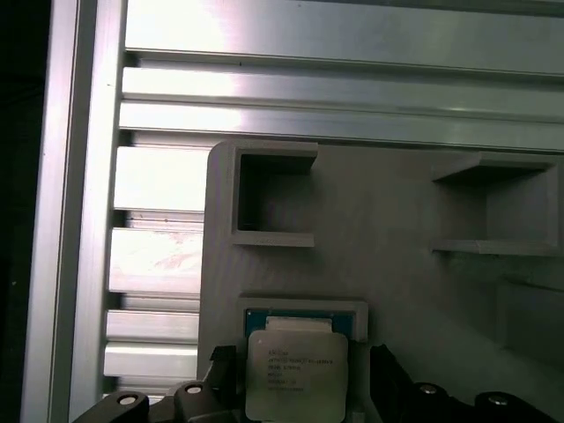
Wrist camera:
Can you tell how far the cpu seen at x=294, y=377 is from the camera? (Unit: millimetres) Roughly 146 millimetres from the viewpoint.
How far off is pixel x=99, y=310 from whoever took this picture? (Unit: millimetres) The depth is 168 millimetres.
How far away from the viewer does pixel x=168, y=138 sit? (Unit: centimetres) Maybe 17.5 centimetres.
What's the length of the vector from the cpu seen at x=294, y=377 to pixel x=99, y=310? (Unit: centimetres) approx 9.8 centimetres
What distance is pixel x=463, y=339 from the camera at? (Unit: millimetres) The camera is 165 millimetres from pixel x=463, y=339.
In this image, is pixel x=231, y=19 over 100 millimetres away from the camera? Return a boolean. true
